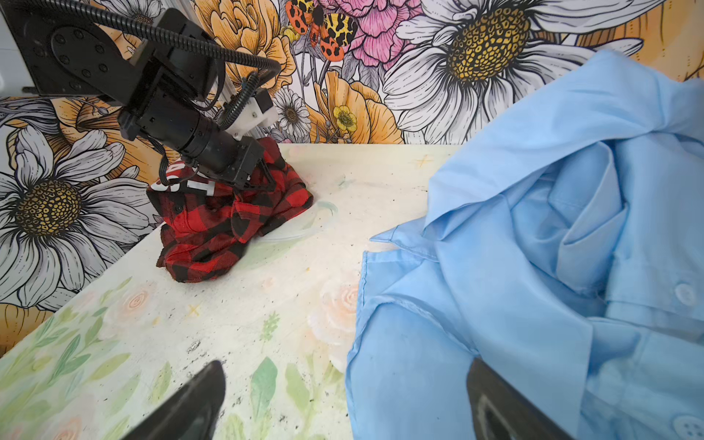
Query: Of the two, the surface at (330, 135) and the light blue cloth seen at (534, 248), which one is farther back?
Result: surface at (330, 135)
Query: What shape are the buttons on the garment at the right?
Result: The buttons are round.
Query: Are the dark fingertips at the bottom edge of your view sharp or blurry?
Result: They're blurry.
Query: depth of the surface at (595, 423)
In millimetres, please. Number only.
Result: 147
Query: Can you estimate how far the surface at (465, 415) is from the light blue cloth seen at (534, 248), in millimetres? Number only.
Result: 134
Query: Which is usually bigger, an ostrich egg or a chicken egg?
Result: An ostrich egg is much bigger than a chicken egg.
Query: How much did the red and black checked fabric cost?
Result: I can't tell its price from a photo.
